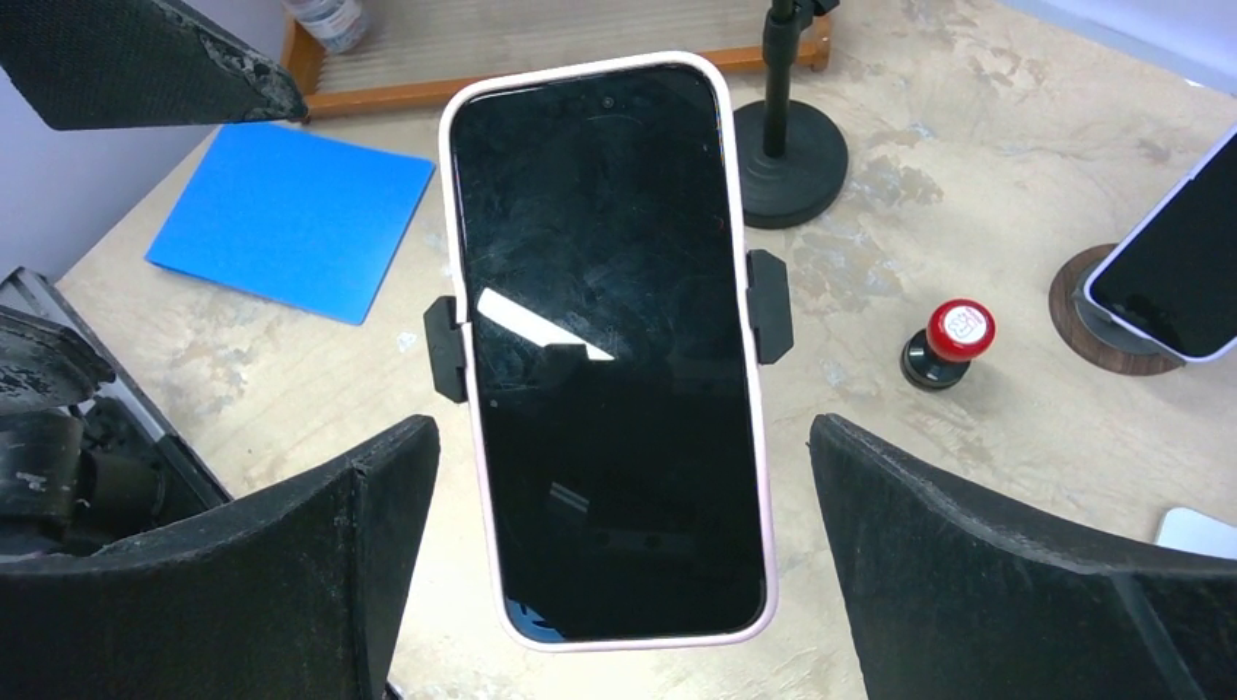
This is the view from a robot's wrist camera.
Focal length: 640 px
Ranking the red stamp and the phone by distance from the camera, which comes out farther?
The red stamp
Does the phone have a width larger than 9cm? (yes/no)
No
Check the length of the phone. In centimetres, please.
14.9cm
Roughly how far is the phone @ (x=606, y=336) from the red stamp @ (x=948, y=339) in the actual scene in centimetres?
27.8cm
